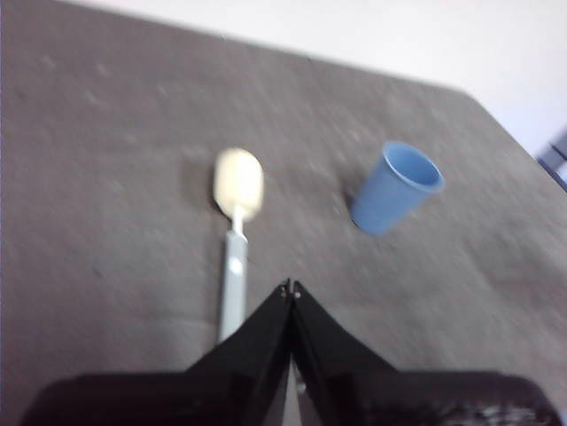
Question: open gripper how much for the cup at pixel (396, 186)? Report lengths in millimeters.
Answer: I'd say 70 mm.

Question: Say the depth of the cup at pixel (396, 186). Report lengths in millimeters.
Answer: 471 mm.

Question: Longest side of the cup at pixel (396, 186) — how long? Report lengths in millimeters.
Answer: Roughly 125 mm at its longest.

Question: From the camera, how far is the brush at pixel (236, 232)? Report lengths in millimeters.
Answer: Around 427 mm.

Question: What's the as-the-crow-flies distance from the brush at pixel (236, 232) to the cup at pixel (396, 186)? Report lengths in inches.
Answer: Around 7.6 in, point to point.

